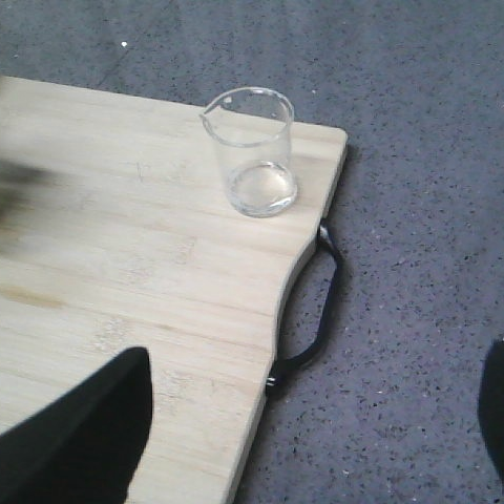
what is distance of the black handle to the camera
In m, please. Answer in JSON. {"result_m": 0.254}
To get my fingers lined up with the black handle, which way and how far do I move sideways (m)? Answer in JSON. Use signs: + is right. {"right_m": -0.019}
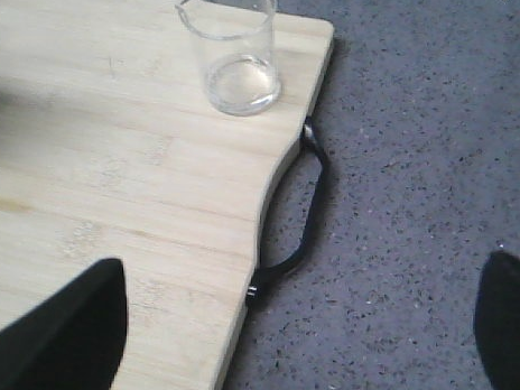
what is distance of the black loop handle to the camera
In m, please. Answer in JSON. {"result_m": 0.253}
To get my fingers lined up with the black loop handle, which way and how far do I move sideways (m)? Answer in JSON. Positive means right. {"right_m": -0.020}
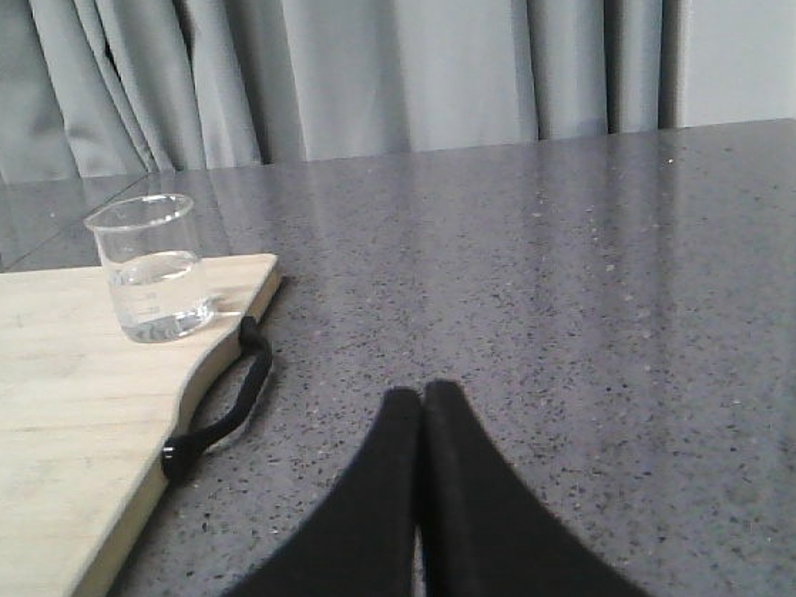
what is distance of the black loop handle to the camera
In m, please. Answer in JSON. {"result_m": 0.265}
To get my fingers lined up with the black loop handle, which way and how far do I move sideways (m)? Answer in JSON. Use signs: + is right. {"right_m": -0.091}
